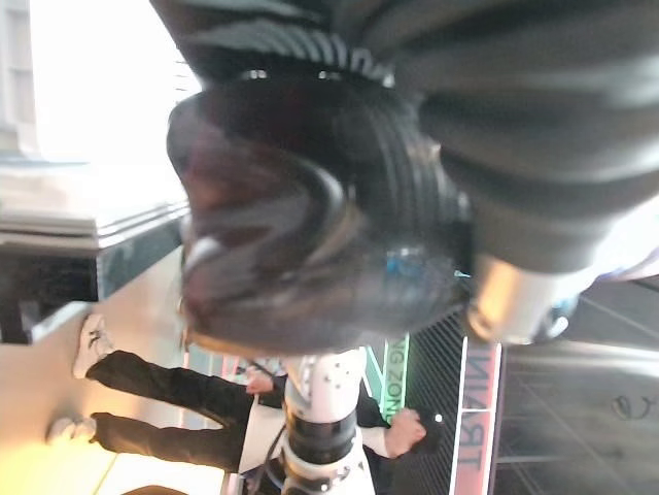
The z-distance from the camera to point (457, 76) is 53 millimetres.
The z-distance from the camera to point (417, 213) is 81 millimetres.
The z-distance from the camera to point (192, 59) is 75 millimetres.
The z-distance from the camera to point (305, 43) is 71 millimetres.
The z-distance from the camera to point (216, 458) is 1241 millimetres.
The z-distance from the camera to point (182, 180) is 78 millimetres.
